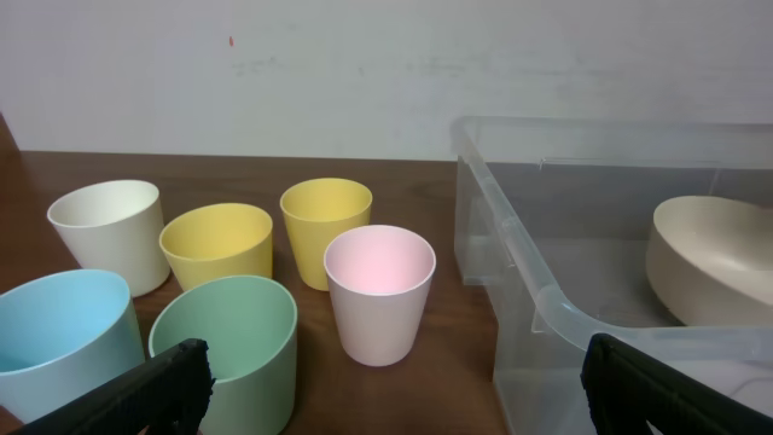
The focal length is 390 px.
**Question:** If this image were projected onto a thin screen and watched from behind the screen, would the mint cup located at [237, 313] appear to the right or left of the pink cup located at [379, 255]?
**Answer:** Right.

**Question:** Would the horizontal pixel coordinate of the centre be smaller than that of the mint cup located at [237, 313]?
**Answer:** No.

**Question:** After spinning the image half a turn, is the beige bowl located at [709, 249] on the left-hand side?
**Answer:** Yes.

